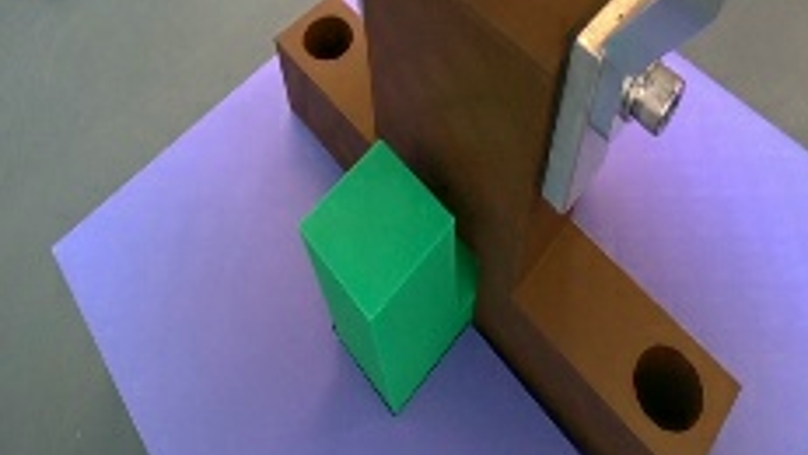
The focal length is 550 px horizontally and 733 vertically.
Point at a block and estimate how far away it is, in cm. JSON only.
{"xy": [397, 281], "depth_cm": 13.6}
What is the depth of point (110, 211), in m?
0.216
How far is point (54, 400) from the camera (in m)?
0.241
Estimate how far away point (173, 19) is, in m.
0.344
